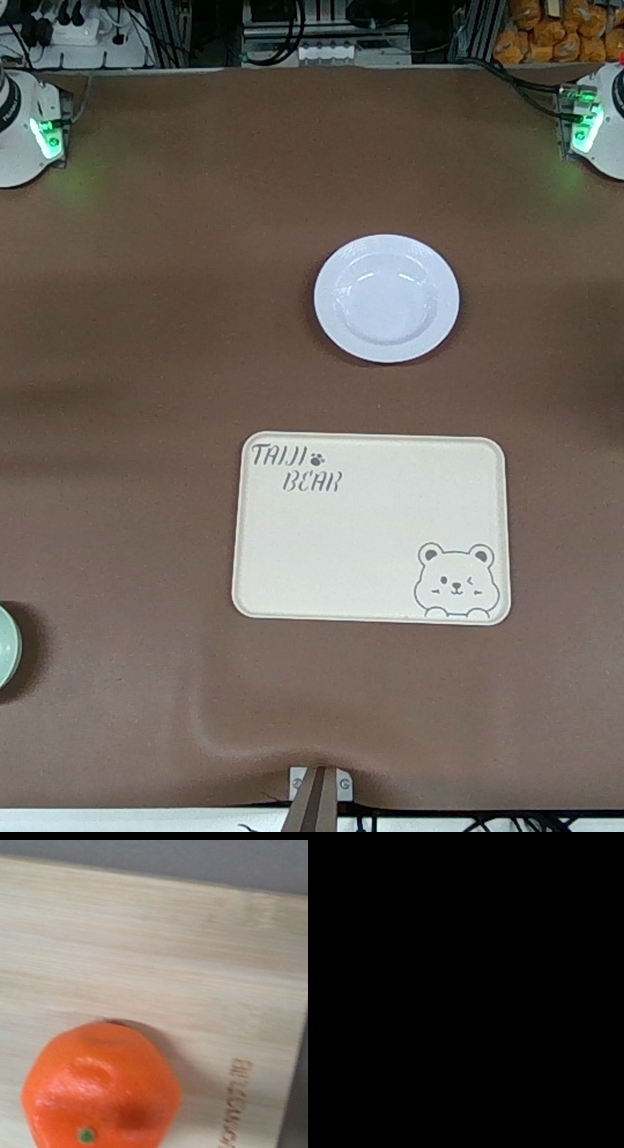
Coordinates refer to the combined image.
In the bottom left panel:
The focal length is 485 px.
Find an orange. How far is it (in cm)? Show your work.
Pixel: (101, 1101)
Endpoints: (33, 1067), (167, 1134)
Span in the image = √((167 − 33)² + (1134 − 1067)²) = 150 px
True span ≈ 6.9 cm
Distance from the camera = focal length × true span / span in the image = 485 × 6.9 / 150 = 22.3 cm
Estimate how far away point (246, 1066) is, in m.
0.26
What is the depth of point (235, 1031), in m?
0.25
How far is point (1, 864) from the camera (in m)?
0.23
